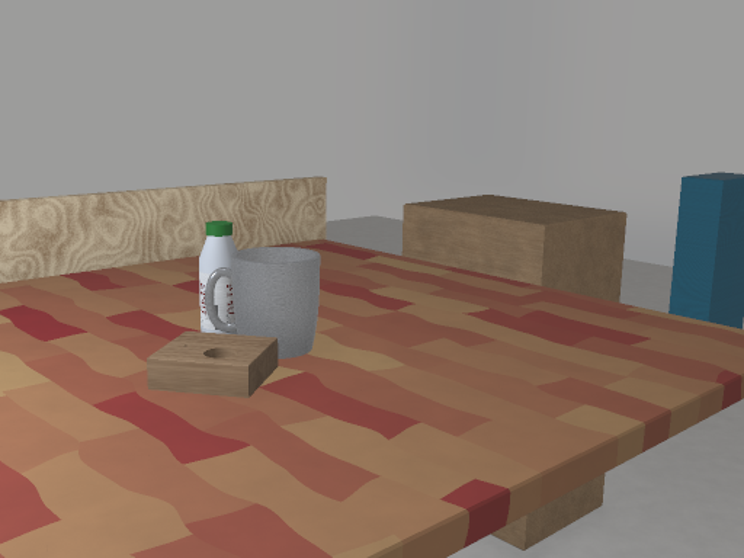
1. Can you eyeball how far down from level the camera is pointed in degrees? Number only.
13
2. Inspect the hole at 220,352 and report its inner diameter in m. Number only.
0.033
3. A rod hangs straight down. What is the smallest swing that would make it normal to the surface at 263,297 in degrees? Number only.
88
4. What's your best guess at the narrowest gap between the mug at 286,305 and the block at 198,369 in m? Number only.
0.017
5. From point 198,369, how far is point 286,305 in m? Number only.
0.132
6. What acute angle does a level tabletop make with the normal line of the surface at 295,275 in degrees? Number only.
0
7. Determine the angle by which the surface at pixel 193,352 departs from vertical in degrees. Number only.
90
